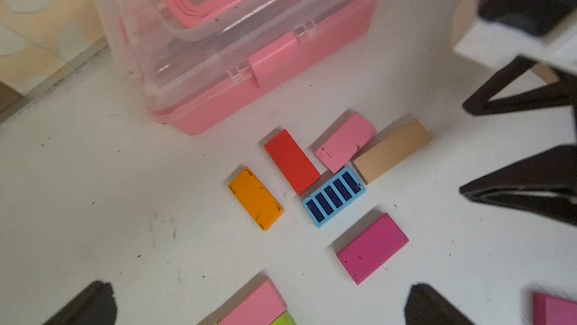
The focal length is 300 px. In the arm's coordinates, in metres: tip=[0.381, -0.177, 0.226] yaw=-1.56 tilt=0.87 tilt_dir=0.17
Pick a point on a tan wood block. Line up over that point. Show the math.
Tan wood block: at (392, 151)
Spot straight below the gripper: (305, 269)
Offset right in the picture ≈ 0.090 m
Offset up in the picture ≈ 0.098 m
Picture right, in the arm's axes = (cos(yaw), sin(yaw)) = (cos(-1.56), sin(-1.56)) = (0.011, -1.000)
Picture up, in the arm's axes = (-sin(yaw), cos(yaw)) = (1.000, 0.011)
Move = offset right · picture right + offset up · picture up = 0.090 · (0.011, -1.000) + 0.098 · (1.000, 0.011) = (0.099, -0.089) m
Target = tip + move = (0.381, -0.177) + (0.099, -0.089) = (0.480, -0.266) m
Length of the move = √(0.099² + (-0.089)²) = 0.133 m
Already lined up (within 0.02 m)? 0.133 ≥ 0.02, so no
